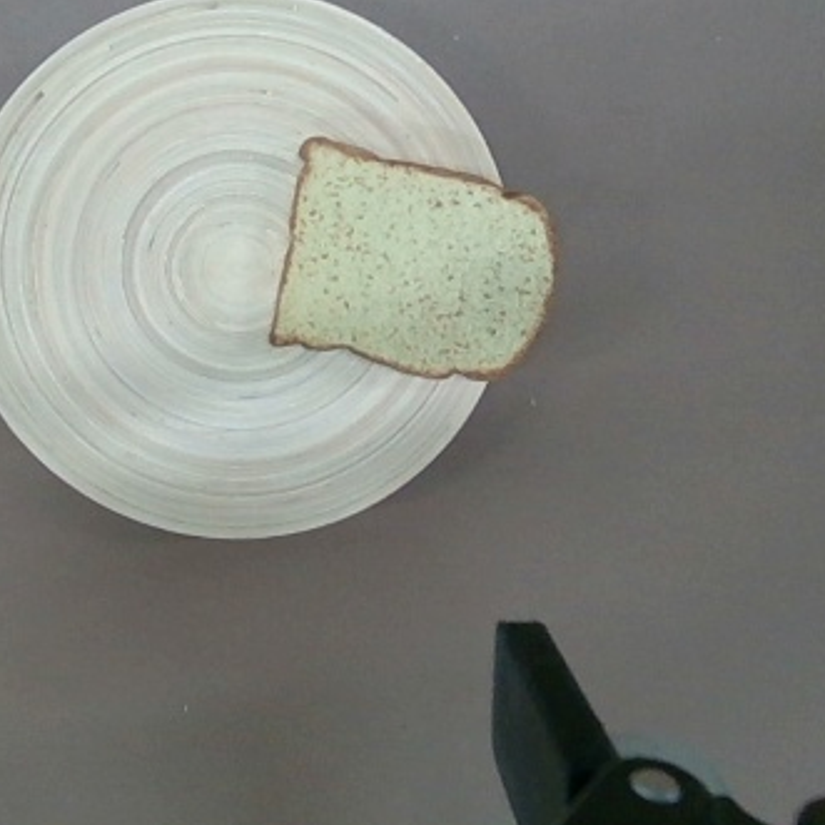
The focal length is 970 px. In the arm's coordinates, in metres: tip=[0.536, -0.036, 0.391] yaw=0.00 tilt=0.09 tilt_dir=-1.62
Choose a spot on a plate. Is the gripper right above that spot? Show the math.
Plate: pixel (130, 178)
Where the gripper would land: (259, 261)
Error right in the picture ~ -0.070 m
Error up in the picture ~ 0.049 m
Picture right, in the arm's axes = (cos(yaw), sin(yaw)) = (cos(0.00), sin(0.00)) = (1.000, 0.000)
Picture up, in the arm's axes = (-sin(yaw), cos(yaw)) = (0.000, 1.000)
Move = error right * picture right + error up * picture up = -0.070 * (1.000, 0.000) + 0.049 * (0.000, 1.000) = (-0.070, 0.049) m
Target = tip + move = (0.536, -0.036) + (-0.070, 0.049) = (0.466, 0.013) m
Length of the move = sqrt((-0.070)**2 + 0.049**2) = 0.085 m
Lined up (within 0.02 m)? 0.085 >= 0.02, so no
